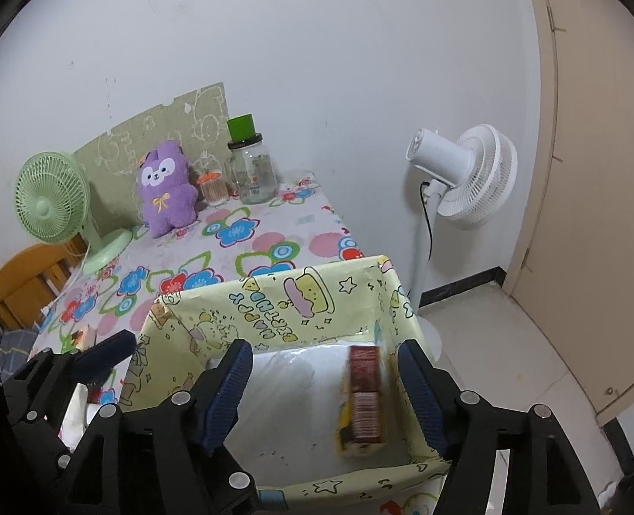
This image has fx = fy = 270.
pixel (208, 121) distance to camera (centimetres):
55.2
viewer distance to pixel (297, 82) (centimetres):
54.5
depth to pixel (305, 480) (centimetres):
14.8
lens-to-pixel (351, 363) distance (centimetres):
17.1
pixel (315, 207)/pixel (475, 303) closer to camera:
pixel (315, 207)
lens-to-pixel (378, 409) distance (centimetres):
14.2
